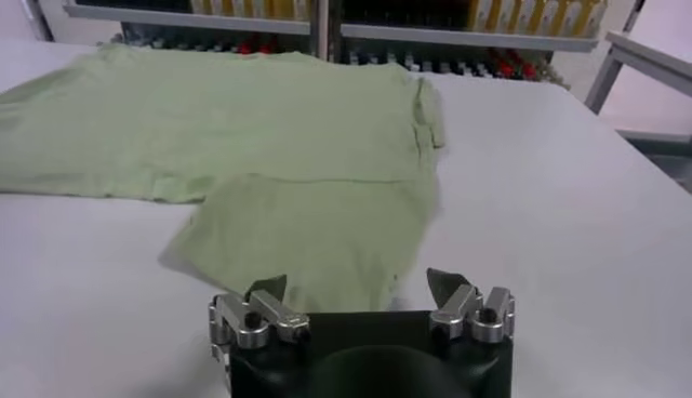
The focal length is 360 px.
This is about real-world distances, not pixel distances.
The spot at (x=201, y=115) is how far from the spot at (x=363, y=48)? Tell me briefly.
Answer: Around 116.6 cm.
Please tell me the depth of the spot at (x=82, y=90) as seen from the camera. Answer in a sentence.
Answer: That's 49.7 cm.
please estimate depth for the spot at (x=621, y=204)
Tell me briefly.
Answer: About 35.6 cm from the camera.
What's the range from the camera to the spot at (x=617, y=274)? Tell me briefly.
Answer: 28.3 cm, roughly.
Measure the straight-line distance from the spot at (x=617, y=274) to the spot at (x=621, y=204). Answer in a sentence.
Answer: It comes to 10.9 cm.
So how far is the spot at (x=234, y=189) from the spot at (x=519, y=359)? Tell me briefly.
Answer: Approximately 26.5 cm.
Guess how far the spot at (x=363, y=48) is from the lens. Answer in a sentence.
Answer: It's roughly 146.8 cm from the lens.
